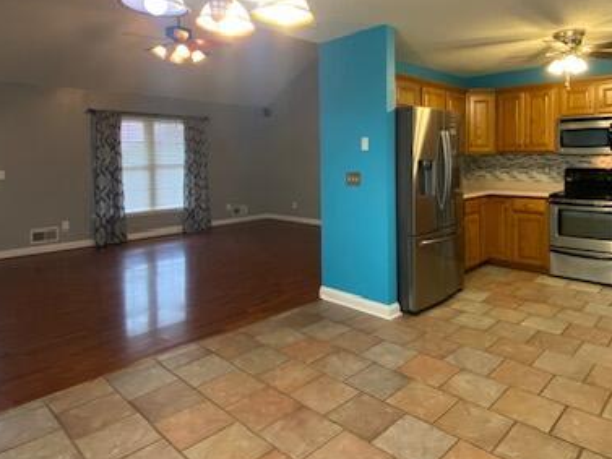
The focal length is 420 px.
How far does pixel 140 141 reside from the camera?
23.7 ft

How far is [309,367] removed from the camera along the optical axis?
2779 mm

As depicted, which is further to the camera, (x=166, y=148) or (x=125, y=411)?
(x=166, y=148)

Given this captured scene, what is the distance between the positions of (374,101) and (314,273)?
89.7 inches

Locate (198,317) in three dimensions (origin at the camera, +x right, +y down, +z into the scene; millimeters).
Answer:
(-847, 675, 3728)

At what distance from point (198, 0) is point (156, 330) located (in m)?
2.46

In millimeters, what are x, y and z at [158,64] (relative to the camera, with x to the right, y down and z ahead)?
(-2159, -2487, 6203)

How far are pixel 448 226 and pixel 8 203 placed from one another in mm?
5823

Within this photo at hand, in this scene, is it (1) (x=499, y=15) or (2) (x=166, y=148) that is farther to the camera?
(2) (x=166, y=148)

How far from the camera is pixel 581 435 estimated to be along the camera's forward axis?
1.98 meters

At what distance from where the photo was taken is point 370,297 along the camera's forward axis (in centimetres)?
362

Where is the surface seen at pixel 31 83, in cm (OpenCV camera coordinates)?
(-373, -207, 602)

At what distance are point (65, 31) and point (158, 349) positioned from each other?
4139 mm

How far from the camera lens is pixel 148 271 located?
530cm

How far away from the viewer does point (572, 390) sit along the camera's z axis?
2.32 m

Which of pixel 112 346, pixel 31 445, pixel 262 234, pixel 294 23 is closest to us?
pixel 294 23

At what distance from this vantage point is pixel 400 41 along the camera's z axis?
3.50 metres

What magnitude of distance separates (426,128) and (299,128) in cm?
500

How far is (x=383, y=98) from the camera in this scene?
10.6ft

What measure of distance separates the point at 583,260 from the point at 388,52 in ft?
9.45

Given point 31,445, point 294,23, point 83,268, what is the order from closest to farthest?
point 294,23
point 31,445
point 83,268

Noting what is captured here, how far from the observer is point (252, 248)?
20.9 ft
